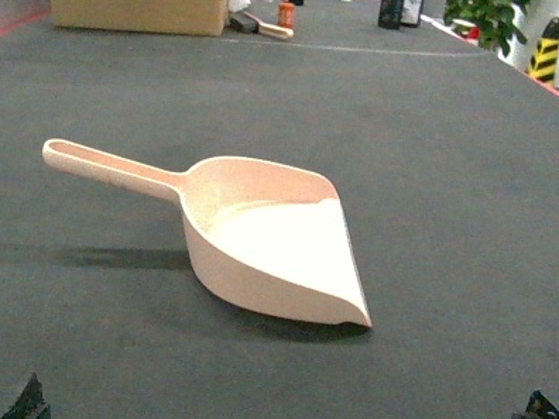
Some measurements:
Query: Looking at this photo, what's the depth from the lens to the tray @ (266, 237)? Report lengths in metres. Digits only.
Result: 0.571
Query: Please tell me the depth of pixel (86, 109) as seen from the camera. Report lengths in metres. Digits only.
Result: 0.937
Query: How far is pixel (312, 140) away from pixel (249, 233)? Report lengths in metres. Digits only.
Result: 0.334
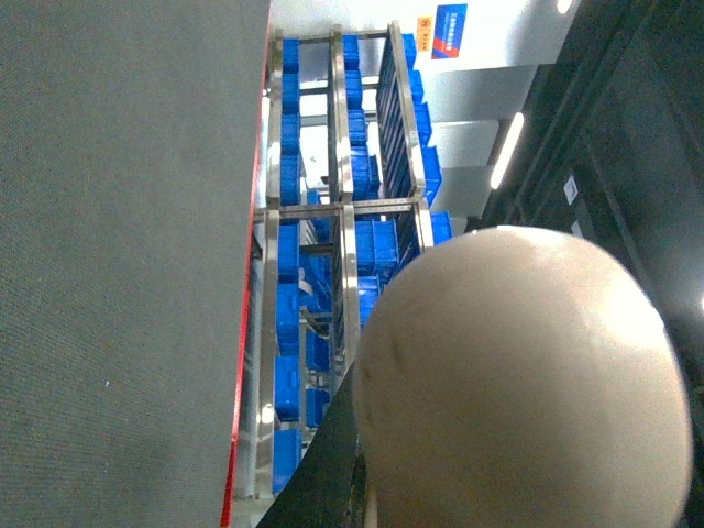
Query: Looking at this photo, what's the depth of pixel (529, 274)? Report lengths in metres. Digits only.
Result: 0.078
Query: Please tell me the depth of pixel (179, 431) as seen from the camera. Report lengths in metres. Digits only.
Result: 0.428
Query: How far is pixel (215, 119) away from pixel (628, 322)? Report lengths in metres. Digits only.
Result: 0.635
